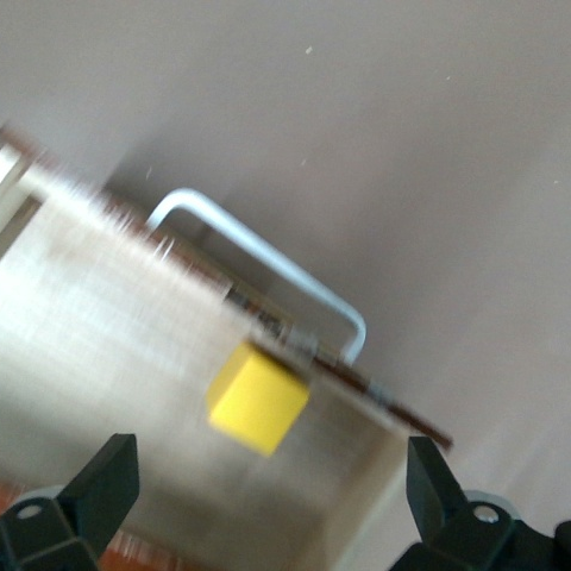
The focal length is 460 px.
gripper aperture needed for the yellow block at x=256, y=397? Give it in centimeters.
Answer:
5.9
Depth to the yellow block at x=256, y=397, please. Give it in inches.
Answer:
11.7
